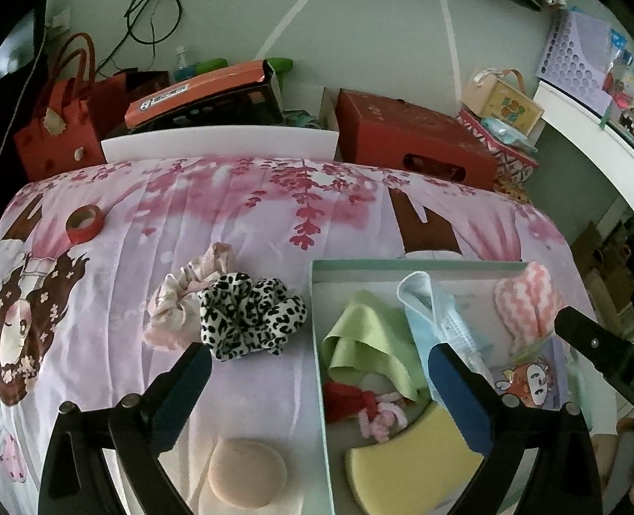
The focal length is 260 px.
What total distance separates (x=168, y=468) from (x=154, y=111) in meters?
0.424

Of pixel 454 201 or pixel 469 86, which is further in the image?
pixel 469 86

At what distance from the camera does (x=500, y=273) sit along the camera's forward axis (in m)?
0.248

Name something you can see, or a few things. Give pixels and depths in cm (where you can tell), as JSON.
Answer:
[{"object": "pale pink scrunchie", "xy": [183, 302], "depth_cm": 16.3}, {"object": "leopard scrunchie", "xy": [251, 315], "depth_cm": 17.3}, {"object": "shallow mint-rimmed box", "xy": [319, 319]}]

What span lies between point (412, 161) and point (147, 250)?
0.433 metres

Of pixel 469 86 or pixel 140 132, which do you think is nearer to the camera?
pixel 140 132

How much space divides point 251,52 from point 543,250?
28.29 inches

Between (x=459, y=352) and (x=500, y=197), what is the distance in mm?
406

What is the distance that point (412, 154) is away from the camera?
1.393 feet

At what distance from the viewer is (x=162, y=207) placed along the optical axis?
10.14 inches

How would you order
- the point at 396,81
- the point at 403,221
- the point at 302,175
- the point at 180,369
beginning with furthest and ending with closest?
the point at 396,81 > the point at 302,175 > the point at 403,221 > the point at 180,369

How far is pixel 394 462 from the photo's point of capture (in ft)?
0.369

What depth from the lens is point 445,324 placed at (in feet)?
0.473

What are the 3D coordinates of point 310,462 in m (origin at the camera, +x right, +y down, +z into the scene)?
(-0.005, 0.133, 0.132)

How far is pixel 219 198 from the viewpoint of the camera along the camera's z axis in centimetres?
27.8

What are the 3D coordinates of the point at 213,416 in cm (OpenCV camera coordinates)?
(-7.0, 10.5, 14.2)

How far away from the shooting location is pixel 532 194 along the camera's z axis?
0.814 meters

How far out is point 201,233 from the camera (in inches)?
9.54
